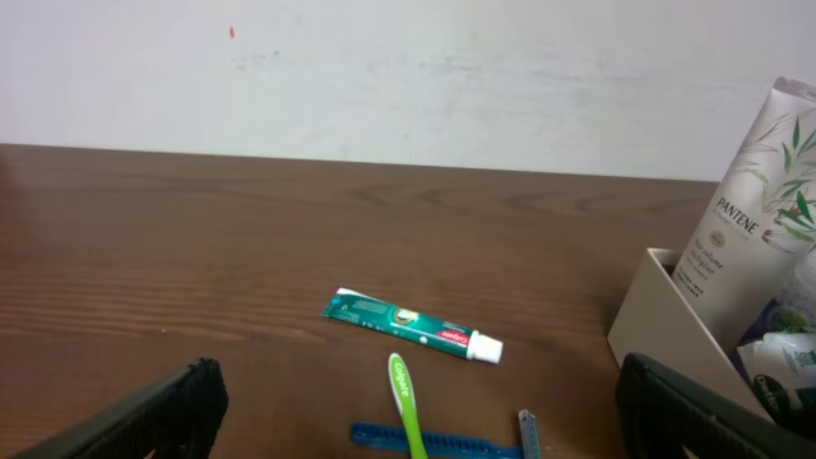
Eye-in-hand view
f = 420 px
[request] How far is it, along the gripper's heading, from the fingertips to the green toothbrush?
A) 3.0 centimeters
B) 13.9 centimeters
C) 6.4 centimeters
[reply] B) 13.9 centimeters
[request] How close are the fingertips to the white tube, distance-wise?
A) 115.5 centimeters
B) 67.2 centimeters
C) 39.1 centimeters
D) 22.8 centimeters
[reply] D) 22.8 centimeters
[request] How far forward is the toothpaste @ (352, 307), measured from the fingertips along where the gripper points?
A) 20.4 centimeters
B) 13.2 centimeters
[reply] A) 20.4 centimeters
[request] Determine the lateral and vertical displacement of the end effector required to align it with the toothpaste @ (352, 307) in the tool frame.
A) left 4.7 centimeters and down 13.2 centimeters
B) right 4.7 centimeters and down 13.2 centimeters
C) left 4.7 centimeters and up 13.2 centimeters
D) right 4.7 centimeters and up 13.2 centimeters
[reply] A) left 4.7 centimeters and down 13.2 centimeters
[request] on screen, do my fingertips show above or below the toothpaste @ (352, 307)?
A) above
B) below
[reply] B) below
